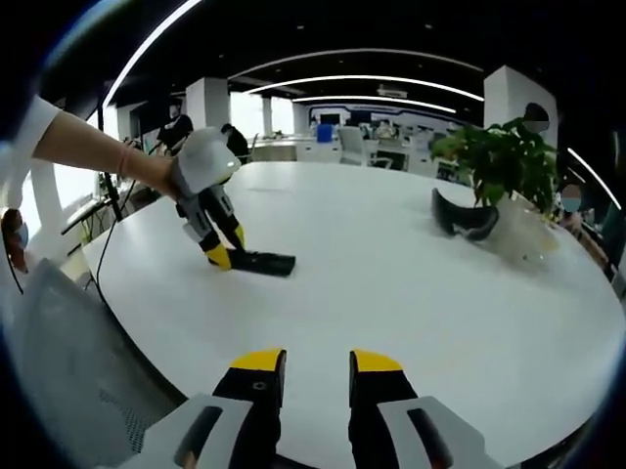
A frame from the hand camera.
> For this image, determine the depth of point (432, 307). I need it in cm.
Roughly 23.0 cm from the viewpoint.
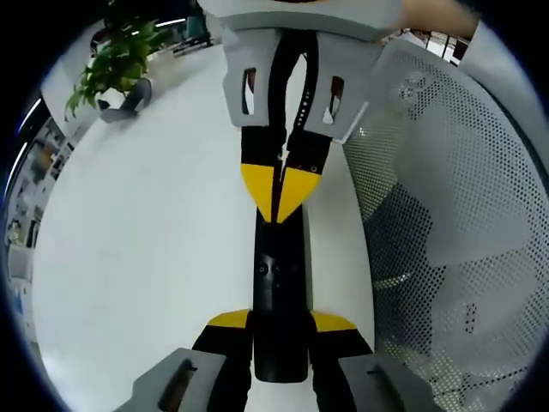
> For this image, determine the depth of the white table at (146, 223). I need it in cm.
Roughly 16.1 cm from the viewpoint.
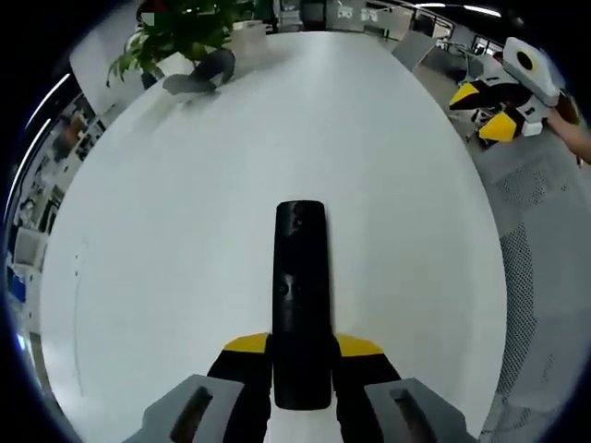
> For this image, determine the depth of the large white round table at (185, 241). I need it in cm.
Roughly 15.5 cm from the viewpoint.
